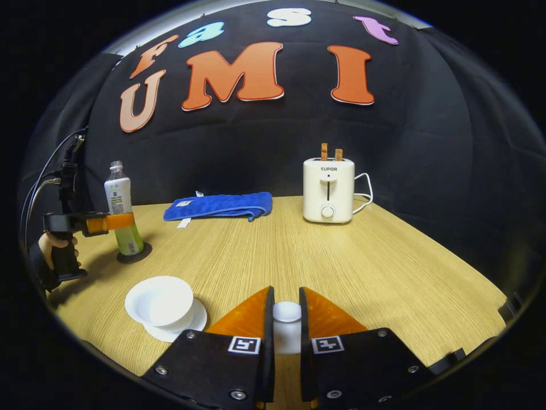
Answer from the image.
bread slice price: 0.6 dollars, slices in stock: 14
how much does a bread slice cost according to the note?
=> 0.6 dollars
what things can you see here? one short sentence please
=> there's a toaster, a folded cloth, a bottle, white cup-like items, a table, big letters on a dark backdrop and some gripper parts.
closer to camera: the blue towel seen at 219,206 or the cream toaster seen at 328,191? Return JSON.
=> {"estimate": "cream toaster"}
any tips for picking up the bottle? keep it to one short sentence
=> grip it firmly around the middle and keep it upright so it doesn't tip over.
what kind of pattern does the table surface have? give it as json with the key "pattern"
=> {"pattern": "wood grain"}
